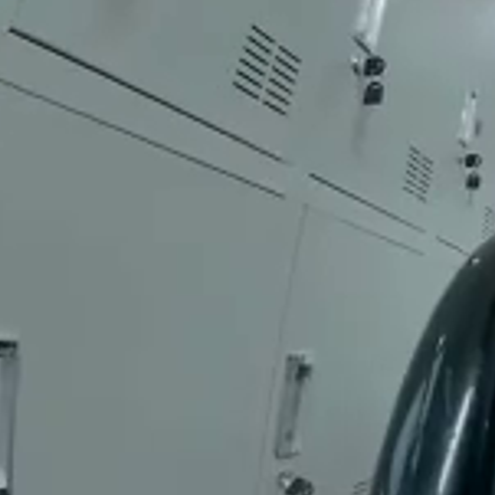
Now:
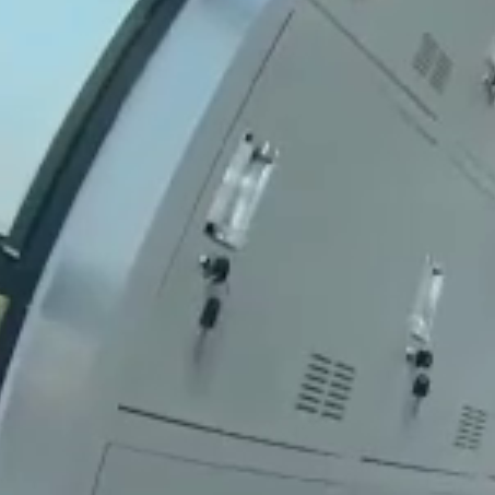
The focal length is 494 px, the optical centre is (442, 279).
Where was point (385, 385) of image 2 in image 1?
[332, 90]
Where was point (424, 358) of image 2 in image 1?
[374, 66]
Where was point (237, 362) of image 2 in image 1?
[162, 14]
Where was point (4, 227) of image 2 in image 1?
out of view
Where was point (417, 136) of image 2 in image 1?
out of view
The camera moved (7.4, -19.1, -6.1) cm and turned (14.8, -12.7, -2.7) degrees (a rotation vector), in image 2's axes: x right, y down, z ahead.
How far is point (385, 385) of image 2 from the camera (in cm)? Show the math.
Same point in image 1: (332, 90)
Lens distortion: too large to triangulate
Estimated depth: about 58.7 cm
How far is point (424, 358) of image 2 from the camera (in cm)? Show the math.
Same point in image 1: (374, 66)
Lens distortion: too large to triangulate
Estimated depth: about 60.9 cm
